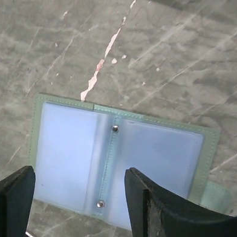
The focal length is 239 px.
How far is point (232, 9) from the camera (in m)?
0.164
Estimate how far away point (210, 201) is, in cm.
19.2
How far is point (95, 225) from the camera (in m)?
0.230
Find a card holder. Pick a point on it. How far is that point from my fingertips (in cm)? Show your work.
Where the fingertips would meet: at (83, 170), depth ≈ 14.9 cm
Card holder: at (114, 159), depth ≈ 20.5 cm
Forward = object depth - fingertip depth = 20.5 - 14.9 = 5.6 cm
Right of the fingertips ≈ 2.5 cm
Down from the fingertips ≈ -0.3 cm
Straight-line distance = √(forward² + right² + down²) = √(5.6² + 2.5² + (-0.3)²) = 6.1 cm
